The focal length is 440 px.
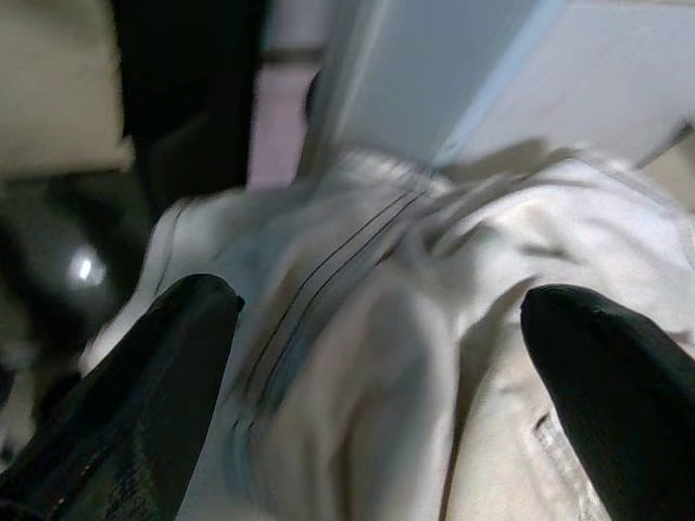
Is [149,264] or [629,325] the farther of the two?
[149,264]

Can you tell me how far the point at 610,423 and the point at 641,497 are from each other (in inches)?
0.45

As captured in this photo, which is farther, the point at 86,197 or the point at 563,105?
the point at 86,197

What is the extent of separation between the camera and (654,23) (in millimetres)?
237

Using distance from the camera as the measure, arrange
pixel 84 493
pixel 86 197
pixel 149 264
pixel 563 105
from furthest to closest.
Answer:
pixel 86 197 > pixel 563 105 > pixel 149 264 > pixel 84 493

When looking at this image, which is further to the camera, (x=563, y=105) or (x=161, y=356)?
(x=563, y=105)

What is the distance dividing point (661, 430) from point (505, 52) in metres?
0.214

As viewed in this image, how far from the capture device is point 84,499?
0.173ft

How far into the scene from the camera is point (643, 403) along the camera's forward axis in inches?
2.67

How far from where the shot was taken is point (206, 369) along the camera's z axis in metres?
0.086

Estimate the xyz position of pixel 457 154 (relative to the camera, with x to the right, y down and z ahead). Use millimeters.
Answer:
(75, -69, 294)

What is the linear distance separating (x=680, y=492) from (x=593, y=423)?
0.018m

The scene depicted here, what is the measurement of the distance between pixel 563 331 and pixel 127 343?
0.080 m

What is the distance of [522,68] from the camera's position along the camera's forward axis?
0.783 ft

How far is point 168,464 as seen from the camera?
0.069 m

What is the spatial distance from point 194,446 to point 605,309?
0.260ft

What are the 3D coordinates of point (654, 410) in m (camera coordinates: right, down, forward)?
(0.047, 0.023, 0.066)

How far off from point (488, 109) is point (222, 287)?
0.738ft

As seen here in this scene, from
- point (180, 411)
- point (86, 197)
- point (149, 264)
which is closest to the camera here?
point (180, 411)

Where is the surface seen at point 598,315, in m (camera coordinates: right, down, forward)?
(0.046, 0.011, 0.079)

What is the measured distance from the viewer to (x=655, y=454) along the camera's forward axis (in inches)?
2.66

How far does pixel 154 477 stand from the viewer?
2.58 inches

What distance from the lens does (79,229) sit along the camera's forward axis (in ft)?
3.032
